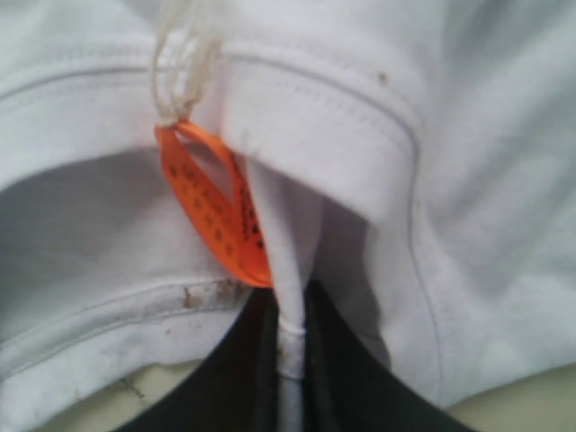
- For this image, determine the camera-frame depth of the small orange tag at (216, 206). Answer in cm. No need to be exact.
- 11 cm.
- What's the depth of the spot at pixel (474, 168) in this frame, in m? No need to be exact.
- 0.12 m.
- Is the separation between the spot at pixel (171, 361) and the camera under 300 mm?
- Yes.
